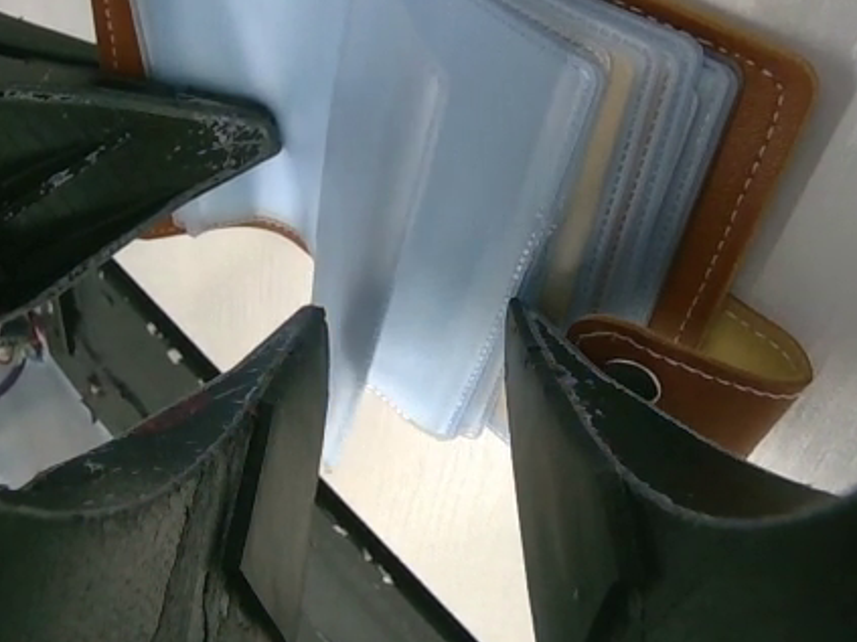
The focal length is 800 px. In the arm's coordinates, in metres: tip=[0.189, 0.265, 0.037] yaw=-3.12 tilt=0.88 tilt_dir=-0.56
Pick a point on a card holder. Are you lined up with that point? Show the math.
Card holder: pixel (754, 90)
Going straight down, the gripper lands at: (434, 312)
Gap right in the image ≈ 0.046 m
Gap up in the image ≈ 0.051 m
Image right, in the arm's axes = (cos(yaw), sin(yaw)) = (cos(-3.12), sin(-3.12)) = (-1.000, -0.022)
Image up, in the arm's axes = (-sin(yaw), cos(yaw)) = (0.022, -1.000)
Move = gap right × image right + gap up × image up = 0.046 × (-1.000, -0.022) + 0.051 × (0.022, -1.000) = (-0.045, -0.052) m
New position = tip + move = (0.189, 0.265) + (-0.045, -0.052) = (0.144, 0.213) m
Length of the move = √((-0.045)² + (-0.052)²) = 0.069 m
Lined up (within 0.02 m)? 0.069 ≥ 0.02, so no
